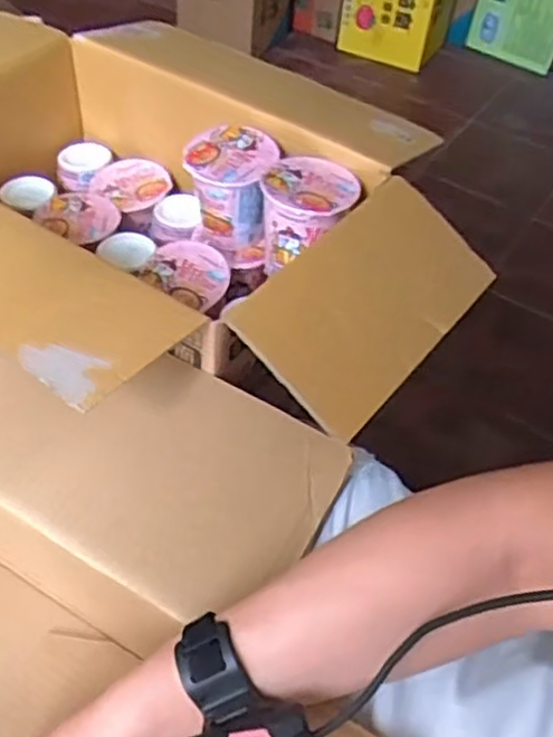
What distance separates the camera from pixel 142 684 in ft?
1.44

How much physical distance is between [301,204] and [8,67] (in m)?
0.45

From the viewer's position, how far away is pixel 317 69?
8.012 feet

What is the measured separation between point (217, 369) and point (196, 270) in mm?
219

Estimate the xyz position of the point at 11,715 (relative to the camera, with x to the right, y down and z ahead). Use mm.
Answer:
(-225, 293, 614)

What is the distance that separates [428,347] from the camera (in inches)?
26.33

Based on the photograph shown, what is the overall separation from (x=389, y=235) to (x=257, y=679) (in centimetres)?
40.4

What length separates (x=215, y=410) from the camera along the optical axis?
609 millimetres

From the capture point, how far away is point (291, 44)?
8.232 feet

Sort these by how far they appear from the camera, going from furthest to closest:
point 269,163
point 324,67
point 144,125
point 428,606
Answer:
point 324,67
point 144,125
point 269,163
point 428,606

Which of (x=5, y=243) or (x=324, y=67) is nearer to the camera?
(x=5, y=243)

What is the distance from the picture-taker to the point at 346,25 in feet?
8.01

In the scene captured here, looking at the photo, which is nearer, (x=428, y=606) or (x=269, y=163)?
(x=428, y=606)

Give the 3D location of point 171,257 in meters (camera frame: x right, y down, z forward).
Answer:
(-0.117, -0.122, 0.818)

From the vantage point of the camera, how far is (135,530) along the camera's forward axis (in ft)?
1.82

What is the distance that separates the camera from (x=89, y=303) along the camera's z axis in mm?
565

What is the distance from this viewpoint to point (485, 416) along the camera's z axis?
142.4cm

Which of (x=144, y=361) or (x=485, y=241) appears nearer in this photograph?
(x=144, y=361)

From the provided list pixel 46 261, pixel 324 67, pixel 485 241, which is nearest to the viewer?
pixel 46 261

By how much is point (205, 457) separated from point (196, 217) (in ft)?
1.24

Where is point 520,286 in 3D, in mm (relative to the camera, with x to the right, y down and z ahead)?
(550, -185, 1758)

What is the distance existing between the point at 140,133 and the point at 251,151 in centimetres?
21.7

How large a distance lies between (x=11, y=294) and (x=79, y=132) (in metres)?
0.51
